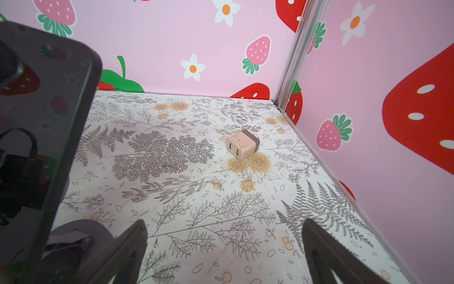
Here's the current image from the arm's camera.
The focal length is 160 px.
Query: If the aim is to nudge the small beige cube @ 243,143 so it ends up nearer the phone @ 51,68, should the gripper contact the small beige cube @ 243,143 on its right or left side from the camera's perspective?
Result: right
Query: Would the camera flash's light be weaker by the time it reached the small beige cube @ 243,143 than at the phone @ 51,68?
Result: yes
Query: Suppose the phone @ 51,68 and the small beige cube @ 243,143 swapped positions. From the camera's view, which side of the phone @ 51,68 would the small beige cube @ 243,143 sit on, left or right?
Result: left
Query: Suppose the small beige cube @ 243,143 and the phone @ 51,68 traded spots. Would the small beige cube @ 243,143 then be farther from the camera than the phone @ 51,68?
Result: no
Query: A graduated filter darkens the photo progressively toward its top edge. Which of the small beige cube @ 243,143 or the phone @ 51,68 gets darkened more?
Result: the phone
